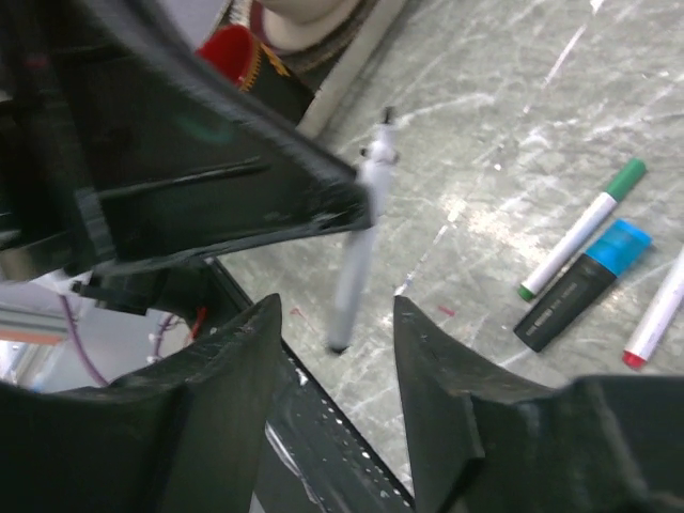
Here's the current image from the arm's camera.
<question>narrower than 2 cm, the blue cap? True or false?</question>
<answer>false</answer>
